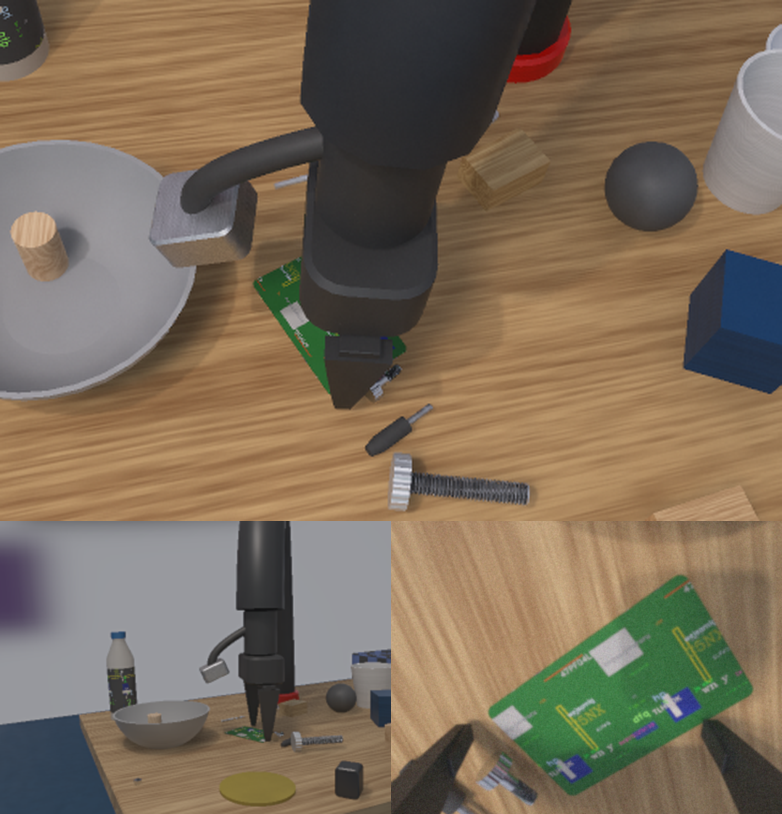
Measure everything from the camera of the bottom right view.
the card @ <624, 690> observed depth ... 11.3 cm
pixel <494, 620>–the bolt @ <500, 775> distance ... 5.6 cm
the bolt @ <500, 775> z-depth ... 11.3 cm
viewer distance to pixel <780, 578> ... 9.9 cm
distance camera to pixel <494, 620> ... 10.3 cm
